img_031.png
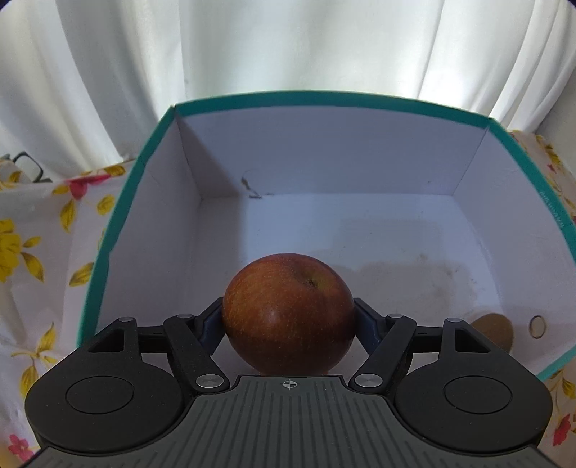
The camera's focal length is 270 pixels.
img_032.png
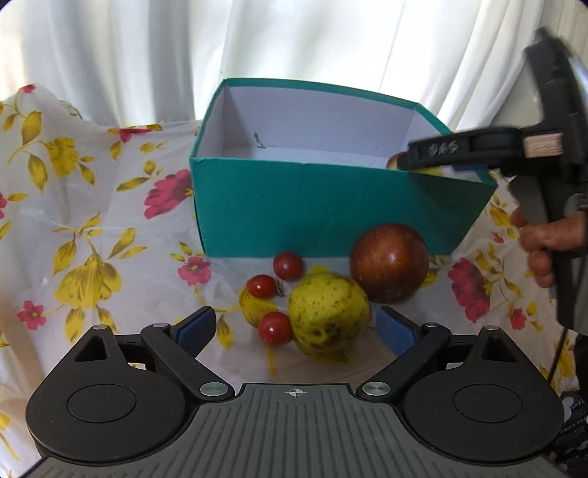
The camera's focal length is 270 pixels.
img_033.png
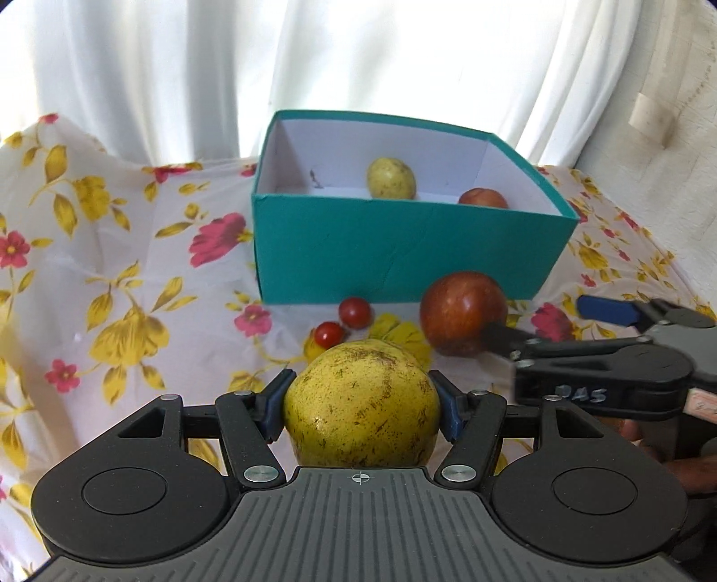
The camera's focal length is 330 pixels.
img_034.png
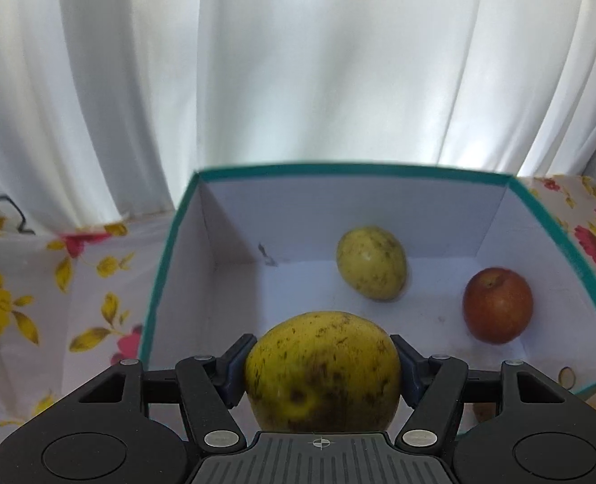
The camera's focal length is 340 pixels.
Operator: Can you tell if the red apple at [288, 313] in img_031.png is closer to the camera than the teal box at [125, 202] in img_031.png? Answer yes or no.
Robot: yes
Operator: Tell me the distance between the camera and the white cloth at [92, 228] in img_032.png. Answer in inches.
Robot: I'd say 9.8 in.
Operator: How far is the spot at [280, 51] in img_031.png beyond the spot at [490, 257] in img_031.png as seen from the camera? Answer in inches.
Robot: Looks like 1.3 in.
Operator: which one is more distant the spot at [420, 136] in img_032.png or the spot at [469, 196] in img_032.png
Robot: The spot at [420, 136] in img_032.png is the more distant one.
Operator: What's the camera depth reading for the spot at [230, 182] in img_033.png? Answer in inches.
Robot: Maybe 16.6 in.
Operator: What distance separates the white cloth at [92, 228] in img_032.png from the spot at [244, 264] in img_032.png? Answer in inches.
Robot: Looks like 7.4 in.
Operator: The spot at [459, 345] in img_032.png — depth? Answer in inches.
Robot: Roughly 3.0 in from the viewpoint.
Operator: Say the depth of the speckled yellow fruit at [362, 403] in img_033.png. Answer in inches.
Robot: Maybe 3.8 in.
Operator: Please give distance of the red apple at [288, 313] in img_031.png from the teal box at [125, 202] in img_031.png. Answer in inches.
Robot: I get 4.0 in.
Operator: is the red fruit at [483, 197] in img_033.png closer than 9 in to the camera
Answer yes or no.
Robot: no
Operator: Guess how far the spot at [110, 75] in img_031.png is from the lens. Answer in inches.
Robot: 7.6 in.
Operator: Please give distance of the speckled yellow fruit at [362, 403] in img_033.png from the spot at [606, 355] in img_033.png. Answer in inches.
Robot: 4.3 in or so.
